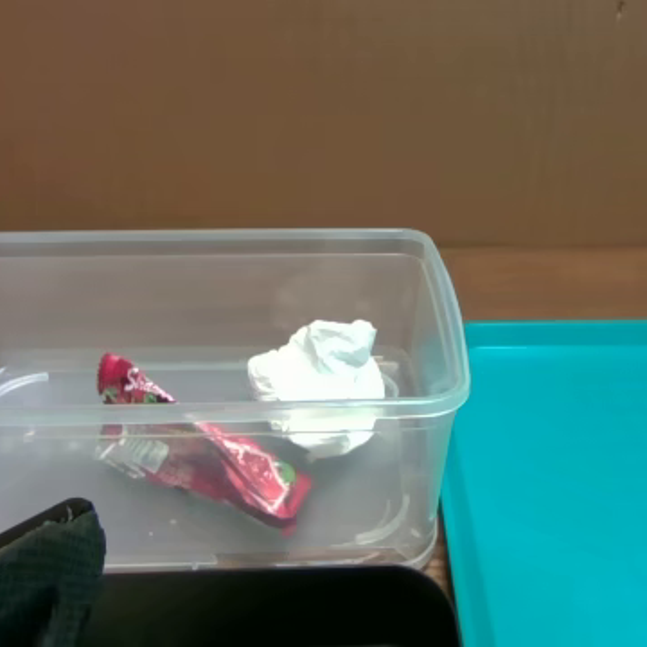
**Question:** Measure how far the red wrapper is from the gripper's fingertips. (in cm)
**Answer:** Something like 16.3 cm.

